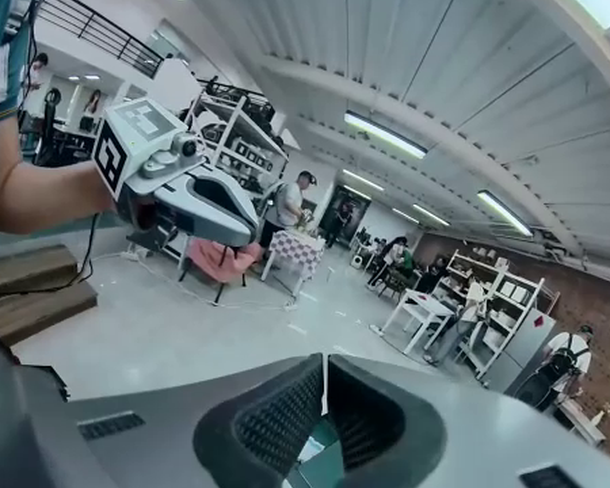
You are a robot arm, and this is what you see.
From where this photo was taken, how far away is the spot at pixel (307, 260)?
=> Maybe 3.61 meters.
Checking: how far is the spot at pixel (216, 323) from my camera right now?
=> About 2.27 meters from the camera.
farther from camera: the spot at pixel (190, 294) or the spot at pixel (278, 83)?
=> The spot at pixel (278, 83) lies farther out.
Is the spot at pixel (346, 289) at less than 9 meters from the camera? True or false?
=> true
